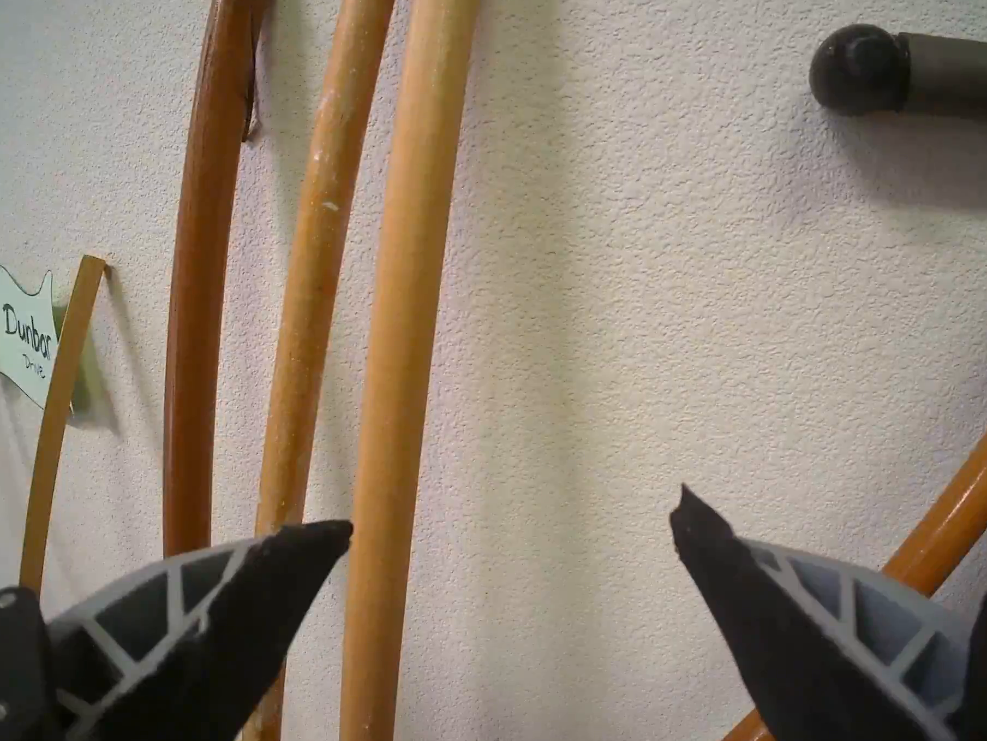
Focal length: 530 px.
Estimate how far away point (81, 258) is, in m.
0.42
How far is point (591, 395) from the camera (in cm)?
31.2
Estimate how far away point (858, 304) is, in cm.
25.2
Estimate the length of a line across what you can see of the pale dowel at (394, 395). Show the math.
True size ≈ 2.9 cm
Opposite edges: (364, 392), (426, 399)
Apparent size = √((426 − 364)² + (399 − 392)²) = 62 px
